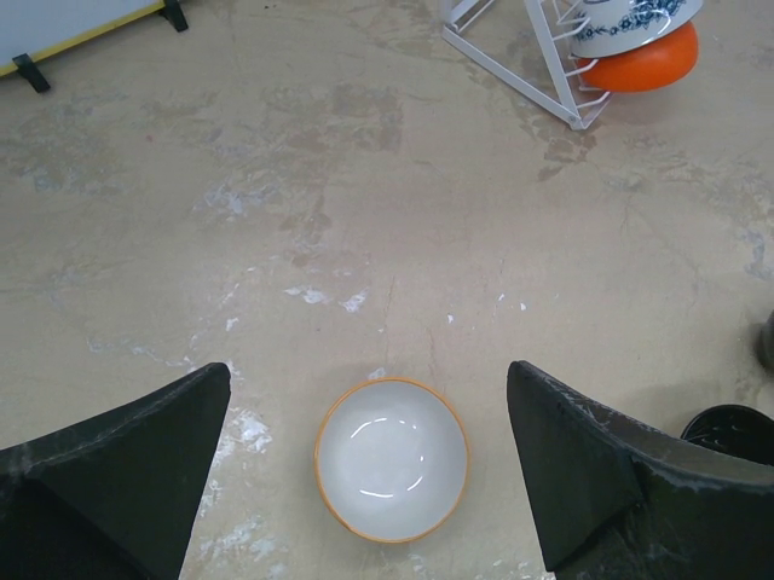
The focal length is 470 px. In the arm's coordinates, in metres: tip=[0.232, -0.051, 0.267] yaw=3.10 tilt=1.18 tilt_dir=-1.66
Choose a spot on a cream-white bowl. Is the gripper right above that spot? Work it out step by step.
Cream-white bowl: at (391, 447)
Spot straight below the gripper: (343, 425)
Gap right in the picture ~ 0.039 m
Gap up in the picture ~ -0.015 m
Picture right, in the arm's axes = (cos(yaw), sin(yaw)) = (cos(3.10), sin(3.10)) = (-0.999, 0.042)
Picture up, in the arm's axes = (-sin(yaw), cos(yaw)) = (-0.042, -0.999)
Move = gap right * picture right + gap up * picture up = 0.039 * (-0.999, 0.042) + (-0.015) * (-0.042, -0.999) = (-0.038, 0.017) m
Goal = tip + move = (0.232, -0.051) + (-0.038, 0.017) = (0.194, -0.034) m
Distance to move = sqrt((-0.038)**2 + 0.017**2) = 0.042 m
Lined up (within 0.02 m)? 0.042 >= 0.02, so no
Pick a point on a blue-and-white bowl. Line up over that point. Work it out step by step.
Blue-and-white bowl: at (622, 24)
Spot straight below the gripper: (343, 425)
Gap right in the picture ~ 0.239 m
Gap up in the picture ~ 0.347 m
Picture right, in the arm's axes = (cos(yaw), sin(yaw)) = (cos(3.10), sin(3.10)) = (-0.999, 0.042)
Picture up, in the arm's axes = (-sin(yaw), cos(yaw)) = (-0.042, -0.999)
Move = gap right * picture right + gap up * picture up = 0.239 * (-0.999, 0.042) + 0.347 * (-0.042, -0.999) = (-0.253, -0.337) m
Goal = tip + move = (0.232, -0.051) + (-0.253, -0.337) = (-0.021, -0.388) m
Distance to move = sqrt((-0.253)**2 + (-0.337)**2) = 0.421 m
Lined up before moving (within 0.02 m)? 0.421 >= 0.02, so no
